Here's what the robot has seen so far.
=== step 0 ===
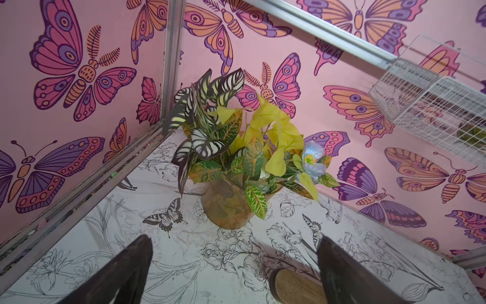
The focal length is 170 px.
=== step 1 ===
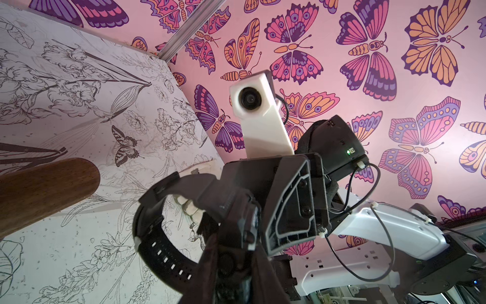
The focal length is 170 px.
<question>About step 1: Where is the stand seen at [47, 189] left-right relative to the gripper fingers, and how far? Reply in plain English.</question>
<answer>194 mm to the left.</answer>
